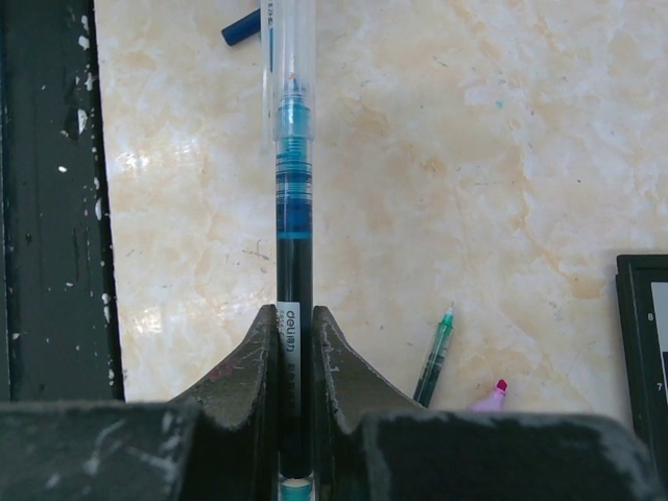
Give the 3D distance separating the surface at x=168, y=185 and the surface at x=361, y=82. Report lengths in millimeters. A rough figure will do.
142
Depth check: is the surface at x=279, y=237 in front of the surface at x=168, y=185 from the camera's point of view?
Yes
How long would a straight line from the surface at x=231, y=128 to the surface at x=279, y=237 be? Report lengths in millimeters. A rough figure will do.
200
Assess if the surface at x=629, y=310 is at a larger distance from the camera than the surface at x=198, y=190.
No
depth from camera for the surface at x=361, y=82
Report lengths in millimeters. A rough figure will do.
298
Checking: how far is the surface at x=231, y=128 from my camera right now? Report lengths in millimeters. A rough figure will do.
293
What's the z-distance of the surface at x=150, y=284 from the camera? Report lengths in millimeters. A rough figure will do.
273
